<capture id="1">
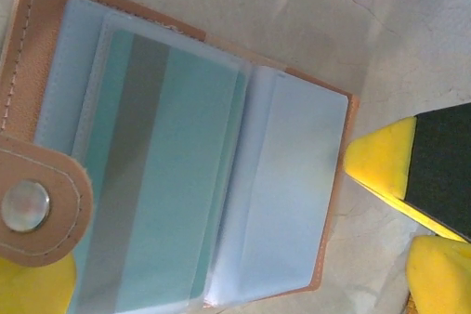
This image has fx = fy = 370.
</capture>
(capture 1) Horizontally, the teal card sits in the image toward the left.
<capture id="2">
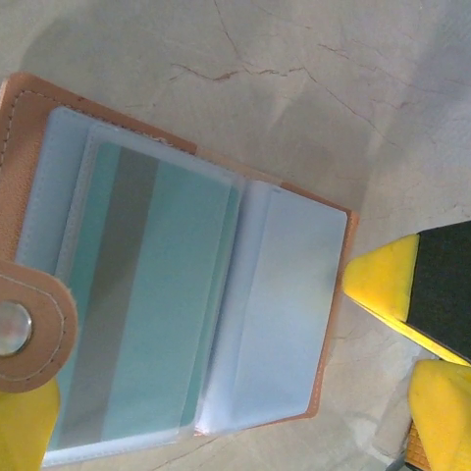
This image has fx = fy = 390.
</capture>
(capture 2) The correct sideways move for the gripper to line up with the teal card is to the left.
